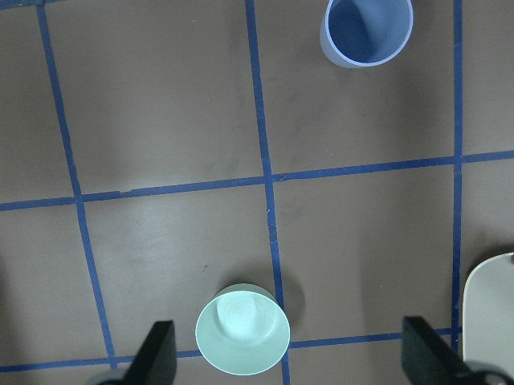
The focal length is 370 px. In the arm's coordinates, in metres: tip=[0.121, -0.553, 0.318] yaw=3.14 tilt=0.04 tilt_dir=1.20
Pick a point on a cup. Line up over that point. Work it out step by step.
Cup: pixel (243, 333)
Where the gripper would land: (272, 200)
Gap right in the image ≈ -0.043 m
Gap up in the image ≈ -0.184 m
Image right, in the arm's axes = (cos(yaw), sin(yaw)) = (cos(3.14), sin(3.14)) = (-1.000, 0.002)
Image up, in the arm's axes = (-sin(yaw), cos(yaw)) = (-0.002, -1.000)
Move = gap right × image right + gap up × image up = -0.043 × (-1.000, 0.002) + (-0.184) × (-0.002, -1.000) = (0.043, 0.184) m
New position = tip + move = (0.121, -0.553) + (0.043, 0.184) = (0.164, -0.369) m
Length of the move = √(0.043² + 0.184²) = 0.189 m
Lined up before moving (within 0.02 m)? 0.189 ≥ 0.02, so no
